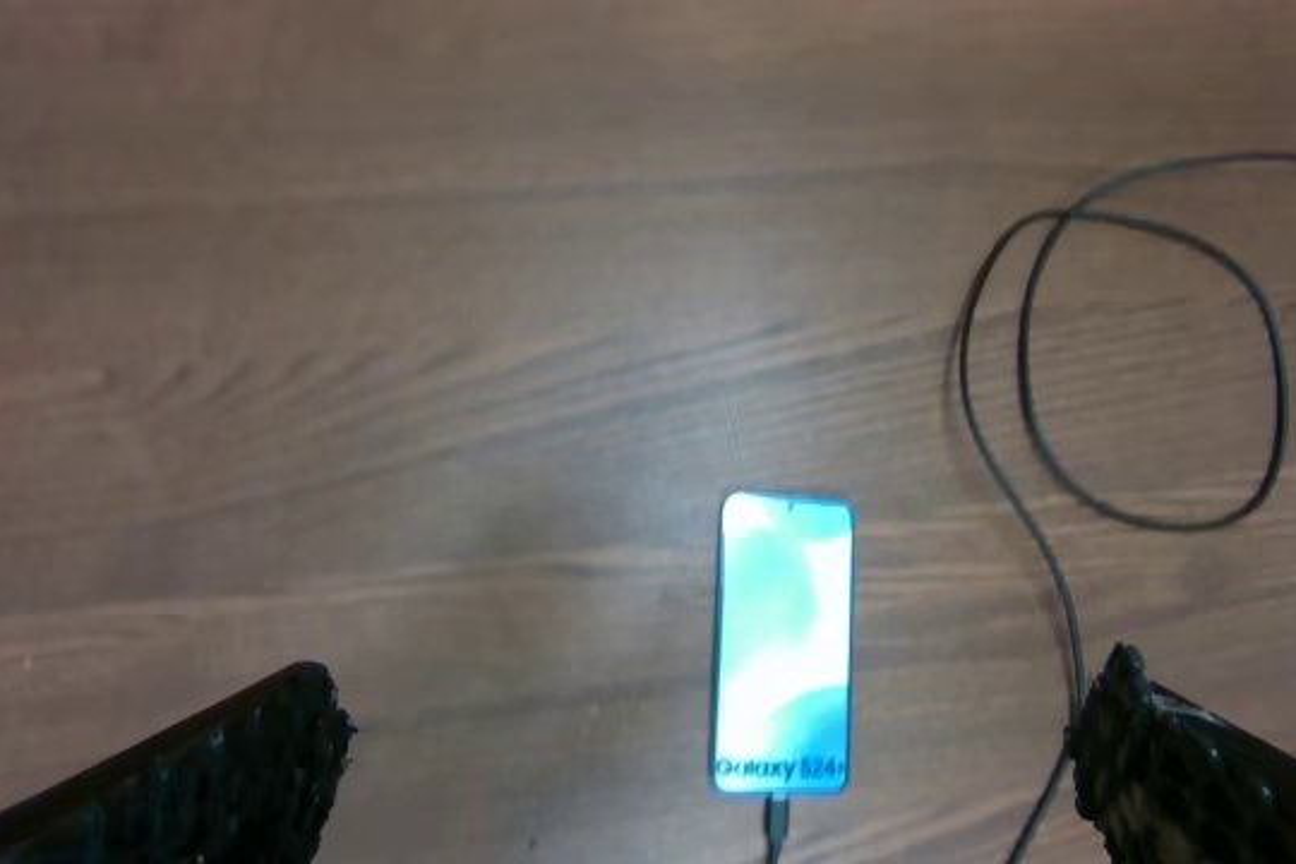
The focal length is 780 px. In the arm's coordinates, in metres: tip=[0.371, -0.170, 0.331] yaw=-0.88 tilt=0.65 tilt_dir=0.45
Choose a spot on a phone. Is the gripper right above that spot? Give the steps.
Phone: at (781, 754)
Where the gripper would land: (613, 597)
Gap right in the picture ≈ 0.092 m
Gap up in the picture ≈ -0.083 m
Picture right, in the arm's axes = (cos(yaw), sin(yaw)) = (cos(-0.88), sin(-0.88)) = (0.637, -0.771)
Picture up, in the arm's axes = (-sin(yaw), cos(yaw)) = (0.771, 0.637)
Move = gap right * picture right + gap up * picture up = 0.092 * (0.637, -0.771) + (-0.083) * (0.771, 0.637) = (-0.005, -0.124) m
Target = tip + move = (0.371, -0.170) + (-0.005, -0.124) = (0.366, -0.294) m
Length of the move = sqrt((-0.005)^2 + (-0.124)^2) = 0.124 m
Lined up (within 0.02 m)? 0.124 >= 0.02, so no
